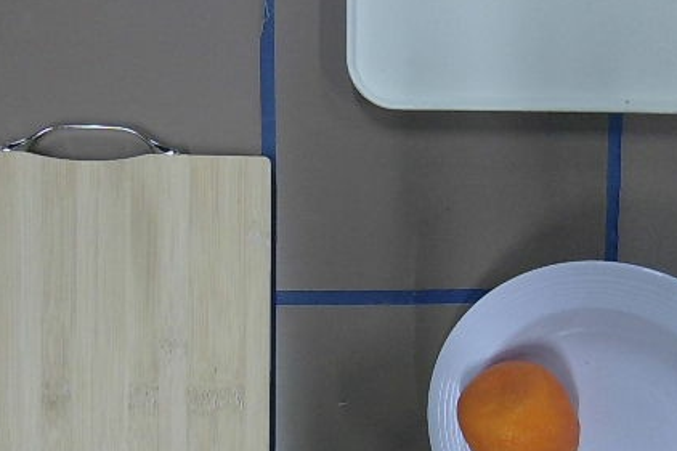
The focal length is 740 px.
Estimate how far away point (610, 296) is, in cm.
49.6
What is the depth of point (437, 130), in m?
0.512
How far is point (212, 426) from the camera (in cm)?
49.9
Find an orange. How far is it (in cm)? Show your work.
Location: (517, 413)
Edges: (470, 447), (569, 398)
Apparent size = √((569 − 470)² + (447 − 398)²) = 110 px
Physical size ≈ 7.5 cm
Distance = focal length × physical size ÷ apparent size = 740 × 7.5 ÷ 110 = 50.5 cm
